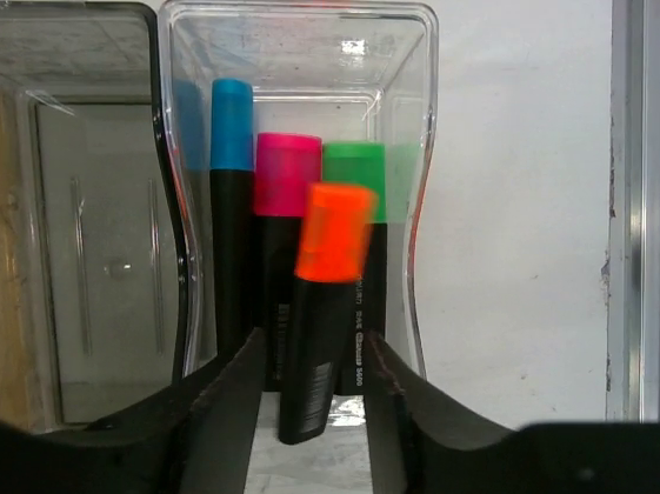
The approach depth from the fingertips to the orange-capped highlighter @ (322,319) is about 2 cm.
